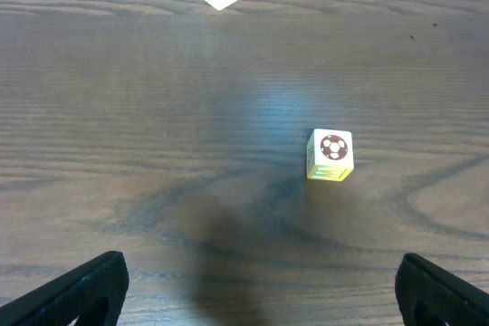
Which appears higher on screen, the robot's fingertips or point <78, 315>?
The robot's fingertips.
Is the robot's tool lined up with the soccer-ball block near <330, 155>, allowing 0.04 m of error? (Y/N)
N.
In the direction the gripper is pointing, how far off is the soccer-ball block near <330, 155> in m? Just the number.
0.129
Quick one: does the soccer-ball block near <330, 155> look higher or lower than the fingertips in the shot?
Higher.
